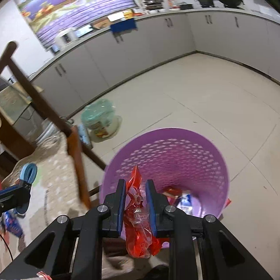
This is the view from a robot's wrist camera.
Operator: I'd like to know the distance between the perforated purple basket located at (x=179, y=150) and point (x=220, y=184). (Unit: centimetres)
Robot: 12 cm
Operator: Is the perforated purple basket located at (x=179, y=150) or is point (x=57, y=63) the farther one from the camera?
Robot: point (x=57, y=63)
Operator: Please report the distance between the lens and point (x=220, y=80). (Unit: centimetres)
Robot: 101 cm
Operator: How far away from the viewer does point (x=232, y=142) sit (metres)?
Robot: 0.61 m
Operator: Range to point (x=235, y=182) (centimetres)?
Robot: 48 cm
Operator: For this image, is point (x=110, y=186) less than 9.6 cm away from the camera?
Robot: no
